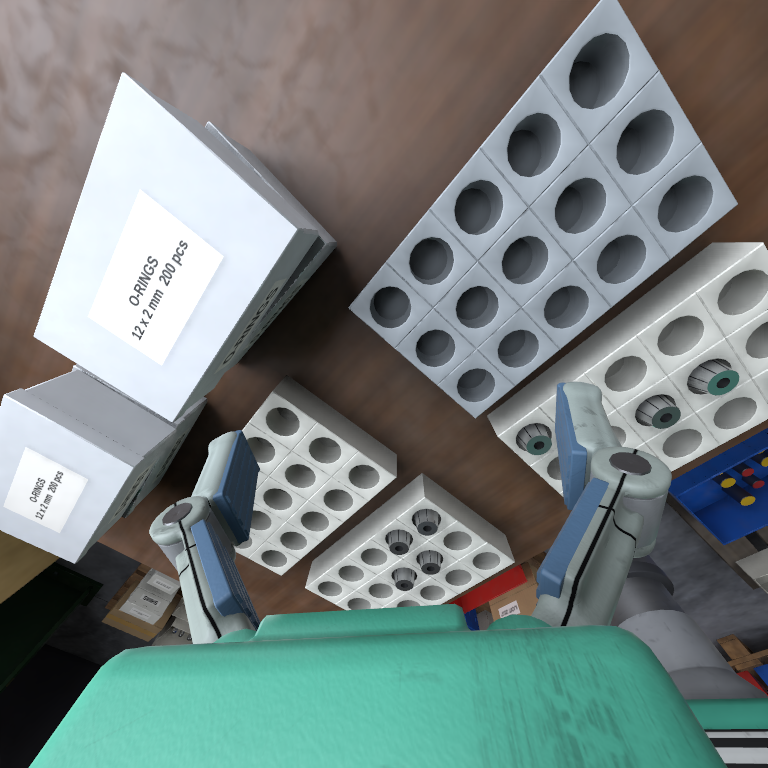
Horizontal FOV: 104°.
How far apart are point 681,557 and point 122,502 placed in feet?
7.681

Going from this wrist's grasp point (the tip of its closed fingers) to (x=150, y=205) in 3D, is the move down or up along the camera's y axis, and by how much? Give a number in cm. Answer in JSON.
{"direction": "up", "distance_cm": 11.6}

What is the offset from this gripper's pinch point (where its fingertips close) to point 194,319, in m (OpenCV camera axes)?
(-0.123, -0.060, 0.062)

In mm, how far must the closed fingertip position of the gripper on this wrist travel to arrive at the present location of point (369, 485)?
237

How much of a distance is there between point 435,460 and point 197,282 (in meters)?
0.298

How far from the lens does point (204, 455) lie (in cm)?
37.8

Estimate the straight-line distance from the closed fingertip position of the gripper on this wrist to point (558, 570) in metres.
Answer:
0.078

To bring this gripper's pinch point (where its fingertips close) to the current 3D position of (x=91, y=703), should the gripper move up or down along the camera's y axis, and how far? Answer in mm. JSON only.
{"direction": "down", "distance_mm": 20}

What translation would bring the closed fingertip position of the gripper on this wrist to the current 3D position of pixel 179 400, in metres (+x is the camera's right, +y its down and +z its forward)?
(-0.150, -0.008, 0.088)

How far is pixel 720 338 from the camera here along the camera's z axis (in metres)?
0.248

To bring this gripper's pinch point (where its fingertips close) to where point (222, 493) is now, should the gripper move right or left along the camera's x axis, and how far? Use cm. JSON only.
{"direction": "left", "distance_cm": 5.4}

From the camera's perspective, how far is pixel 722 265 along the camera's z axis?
0.758 ft

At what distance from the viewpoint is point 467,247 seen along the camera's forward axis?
22.7cm

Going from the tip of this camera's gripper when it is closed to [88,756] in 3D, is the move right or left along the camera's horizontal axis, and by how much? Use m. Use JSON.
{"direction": "left", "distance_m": 0.036}

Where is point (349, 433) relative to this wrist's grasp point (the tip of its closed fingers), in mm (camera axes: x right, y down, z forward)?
(-42, 35, 201)

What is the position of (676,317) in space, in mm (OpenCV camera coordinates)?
(238, -54, 242)

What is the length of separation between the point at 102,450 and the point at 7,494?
121mm

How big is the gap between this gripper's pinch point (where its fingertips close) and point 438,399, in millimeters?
211

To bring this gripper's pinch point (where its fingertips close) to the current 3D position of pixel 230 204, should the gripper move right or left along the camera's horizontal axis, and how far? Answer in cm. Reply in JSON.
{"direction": "left", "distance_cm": 8.6}

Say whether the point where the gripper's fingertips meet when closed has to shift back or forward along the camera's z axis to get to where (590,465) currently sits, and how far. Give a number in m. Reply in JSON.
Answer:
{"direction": "back", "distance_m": 0.045}
